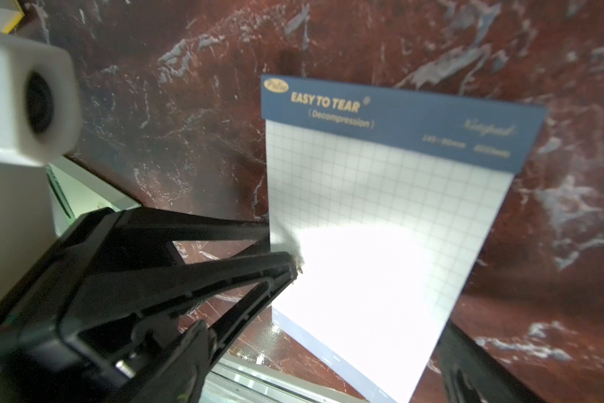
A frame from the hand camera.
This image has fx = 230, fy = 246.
Prompt: Does a forward move of 2.4 centimetres take the gripper's fingertips past the white page at (x=383, y=215)?
Response: yes

Prompt: Where is the white page at (x=383, y=215) vertically in the frame compared to the dark blue header at (x=372, y=116), up or down?
Response: down

Prompt: So in this frame, is the white page at (x=383, y=215) off to the left or the right of the gripper?
Response: right

Prompt: Would you say the claw sits to the right of the dark blue header at (x=372, y=116)?
Response: no

